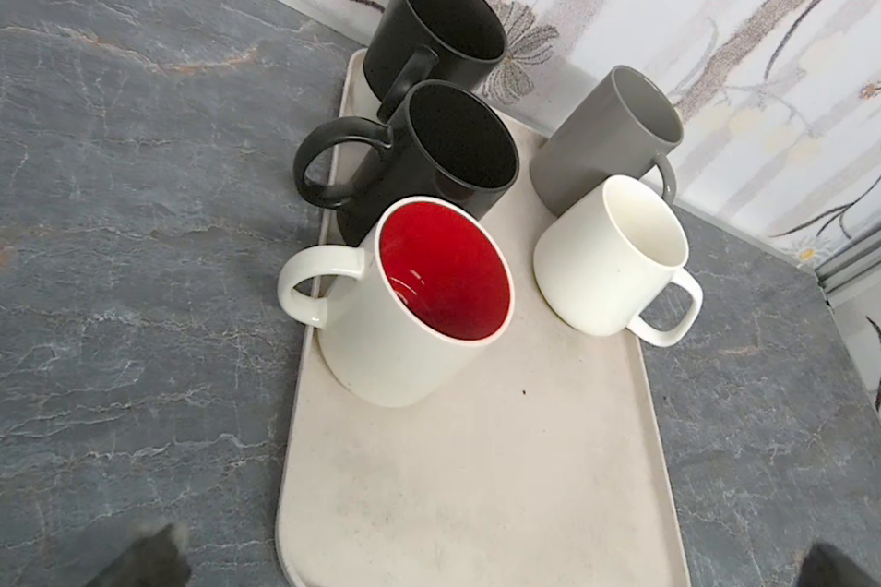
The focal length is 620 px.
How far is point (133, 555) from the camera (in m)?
0.085
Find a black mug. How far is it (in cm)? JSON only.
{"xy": [438, 119], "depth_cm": 39.4}
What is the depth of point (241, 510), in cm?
28.2
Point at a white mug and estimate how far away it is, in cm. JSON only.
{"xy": [610, 254], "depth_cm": 43.0}
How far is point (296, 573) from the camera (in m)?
0.275
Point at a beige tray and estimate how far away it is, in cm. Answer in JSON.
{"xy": [487, 504], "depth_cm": 35.4}
